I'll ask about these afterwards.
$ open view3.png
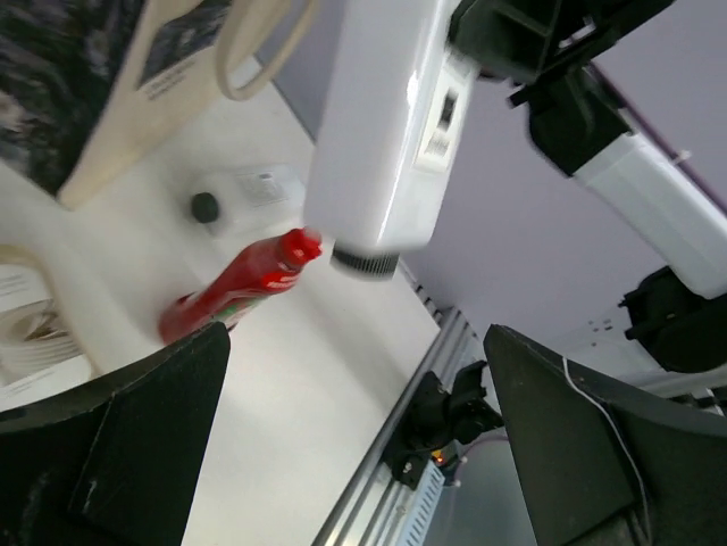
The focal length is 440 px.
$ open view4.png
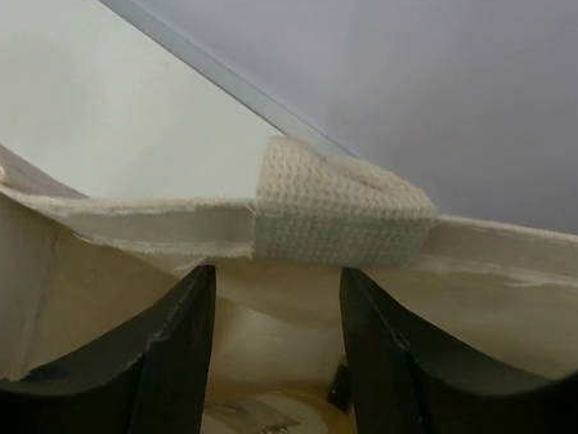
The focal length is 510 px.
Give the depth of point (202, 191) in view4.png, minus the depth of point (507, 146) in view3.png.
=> -30.2 cm.
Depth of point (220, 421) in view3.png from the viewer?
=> Approximately 45.4 cm.
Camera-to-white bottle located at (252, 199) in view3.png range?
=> Approximately 55.6 cm.
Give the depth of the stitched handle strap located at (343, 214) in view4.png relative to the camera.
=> Approximately 12.3 cm.
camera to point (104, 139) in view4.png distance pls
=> Approximately 46.8 cm.
